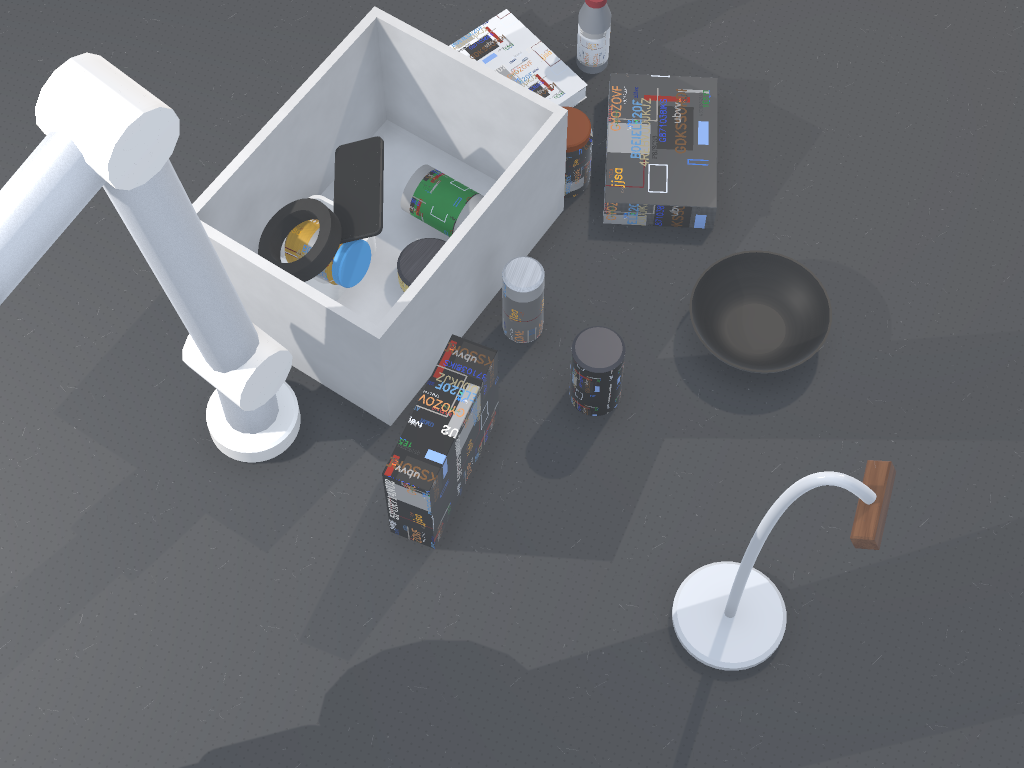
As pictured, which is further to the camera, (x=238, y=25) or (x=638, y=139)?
(x=238, y=25)

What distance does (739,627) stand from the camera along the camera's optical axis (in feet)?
6.957

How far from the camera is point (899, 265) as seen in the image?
2386 millimetres

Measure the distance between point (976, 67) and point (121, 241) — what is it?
1.224m

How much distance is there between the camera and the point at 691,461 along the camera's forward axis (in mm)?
2246

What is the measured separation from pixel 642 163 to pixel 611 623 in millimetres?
642

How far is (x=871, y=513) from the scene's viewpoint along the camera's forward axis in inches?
69.69

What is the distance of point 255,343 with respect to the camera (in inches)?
81.69

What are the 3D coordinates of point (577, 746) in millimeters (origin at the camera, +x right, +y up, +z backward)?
(76, -420, -2069)

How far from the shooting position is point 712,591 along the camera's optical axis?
214.2 centimetres

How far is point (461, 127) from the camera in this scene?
2395 millimetres

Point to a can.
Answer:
[596, 370]

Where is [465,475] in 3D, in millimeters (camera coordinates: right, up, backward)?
(-58, -113, -2210)

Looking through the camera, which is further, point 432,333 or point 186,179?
point 186,179

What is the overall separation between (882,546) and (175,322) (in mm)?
951

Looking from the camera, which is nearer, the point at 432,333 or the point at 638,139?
the point at 432,333

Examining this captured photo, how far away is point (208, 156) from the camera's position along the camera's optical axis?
247.2 cm

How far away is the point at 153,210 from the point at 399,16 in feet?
3.131
